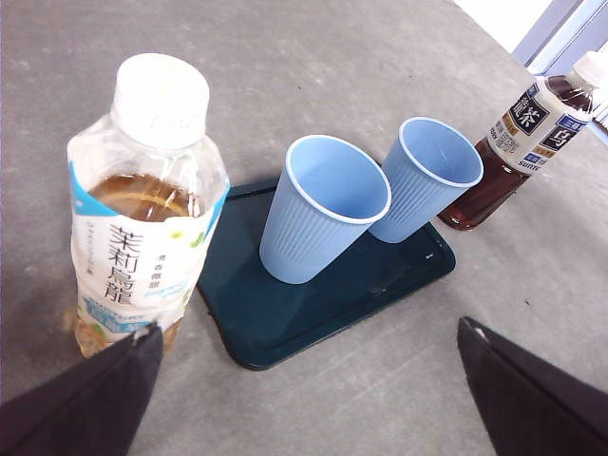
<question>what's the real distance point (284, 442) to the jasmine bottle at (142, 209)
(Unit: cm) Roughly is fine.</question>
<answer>approximately 21 cm</answer>
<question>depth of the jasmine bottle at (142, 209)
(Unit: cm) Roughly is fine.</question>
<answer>approximately 16 cm</answer>
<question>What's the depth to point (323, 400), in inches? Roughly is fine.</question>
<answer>approximately 13 in</answer>
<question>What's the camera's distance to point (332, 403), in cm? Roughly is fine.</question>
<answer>approximately 33 cm</answer>
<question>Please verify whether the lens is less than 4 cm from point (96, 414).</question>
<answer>no</answer>
